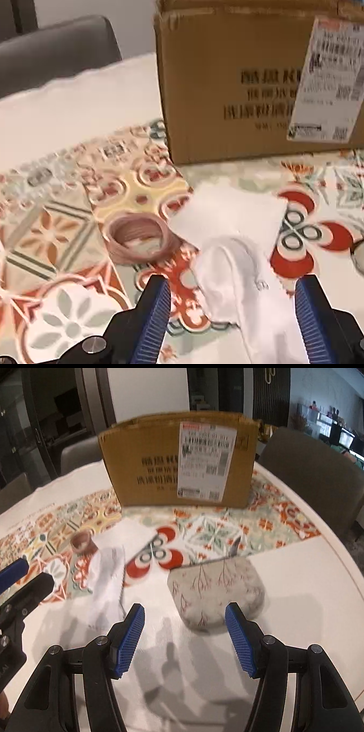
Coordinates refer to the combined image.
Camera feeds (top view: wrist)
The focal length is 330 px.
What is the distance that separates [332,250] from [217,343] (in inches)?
4.39

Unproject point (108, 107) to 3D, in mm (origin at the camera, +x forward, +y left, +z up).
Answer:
(464, 109, 108)

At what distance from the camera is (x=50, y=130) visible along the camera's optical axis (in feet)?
1.406

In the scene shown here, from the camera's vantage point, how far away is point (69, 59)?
0.615 metres

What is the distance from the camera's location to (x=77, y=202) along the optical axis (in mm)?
298

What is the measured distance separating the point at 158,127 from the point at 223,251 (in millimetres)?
225

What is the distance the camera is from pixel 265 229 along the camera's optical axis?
242 millimetres

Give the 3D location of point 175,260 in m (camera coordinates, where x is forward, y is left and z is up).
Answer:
(0.234, 0.006, -0.056)

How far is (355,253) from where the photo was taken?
8.17 inches

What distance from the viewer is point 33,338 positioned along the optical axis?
190mm

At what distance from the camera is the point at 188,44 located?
245 millimetres

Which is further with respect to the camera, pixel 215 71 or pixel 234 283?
pixel 215 71

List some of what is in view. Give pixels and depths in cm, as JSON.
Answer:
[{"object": "crumpled white cloth", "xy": [248, 280], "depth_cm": 19.9}, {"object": "cardboard box", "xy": [274, 77], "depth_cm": 26.5}]

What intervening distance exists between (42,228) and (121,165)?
0.349ft

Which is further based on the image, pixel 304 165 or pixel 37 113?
pixel 37 113

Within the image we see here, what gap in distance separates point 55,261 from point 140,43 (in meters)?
1.355

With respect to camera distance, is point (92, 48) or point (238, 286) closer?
point (238, 286)

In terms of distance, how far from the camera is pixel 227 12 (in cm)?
22.9
